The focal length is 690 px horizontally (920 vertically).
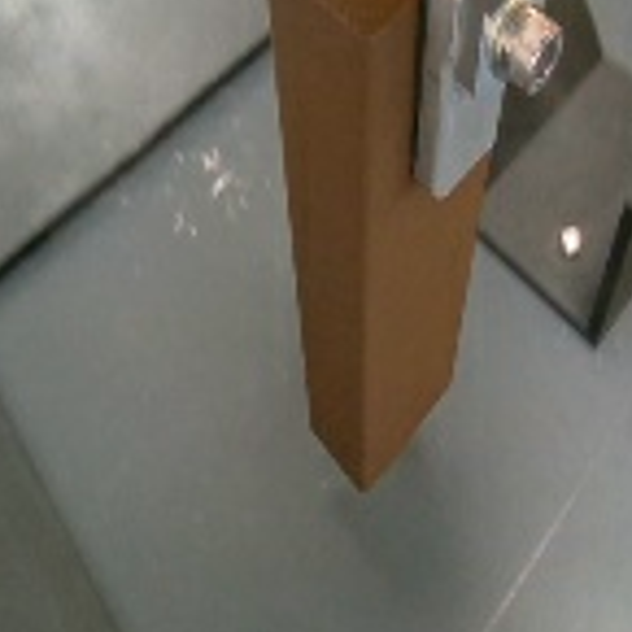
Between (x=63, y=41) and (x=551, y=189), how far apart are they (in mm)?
254

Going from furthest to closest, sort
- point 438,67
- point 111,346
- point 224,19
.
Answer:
1. point 224,19
2. point 111,346
3. point 438,67

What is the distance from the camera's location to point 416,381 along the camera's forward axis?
0.224 meters

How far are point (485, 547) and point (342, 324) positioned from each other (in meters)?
0.124

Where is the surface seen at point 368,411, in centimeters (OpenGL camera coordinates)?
(1.6, -2.2, -21.0)

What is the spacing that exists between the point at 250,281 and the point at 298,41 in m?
0.201

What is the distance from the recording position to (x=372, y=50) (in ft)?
0.412

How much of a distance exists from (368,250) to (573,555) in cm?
16.2

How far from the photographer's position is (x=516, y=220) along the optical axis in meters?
0.326

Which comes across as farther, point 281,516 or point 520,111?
point 520,111

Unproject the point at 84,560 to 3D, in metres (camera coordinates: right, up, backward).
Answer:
(-0.093, -0.074, -0.289)

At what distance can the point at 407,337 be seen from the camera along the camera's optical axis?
0.657ft

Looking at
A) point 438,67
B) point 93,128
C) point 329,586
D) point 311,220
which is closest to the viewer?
point 438,67

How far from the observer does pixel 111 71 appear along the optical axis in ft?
1.182

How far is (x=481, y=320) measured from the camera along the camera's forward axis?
1.029ft

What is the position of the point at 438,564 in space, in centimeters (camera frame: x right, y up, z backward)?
(4.9, -7.3, -27.2)

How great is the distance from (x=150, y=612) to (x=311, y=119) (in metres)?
0.186

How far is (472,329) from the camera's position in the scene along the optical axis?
1.025 ft

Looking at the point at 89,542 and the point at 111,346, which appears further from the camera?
the point at 111,346

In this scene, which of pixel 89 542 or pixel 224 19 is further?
pixel 224 19

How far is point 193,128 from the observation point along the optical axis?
1.253 ft

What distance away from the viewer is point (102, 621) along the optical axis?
0.268 m

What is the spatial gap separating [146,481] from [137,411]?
26mm
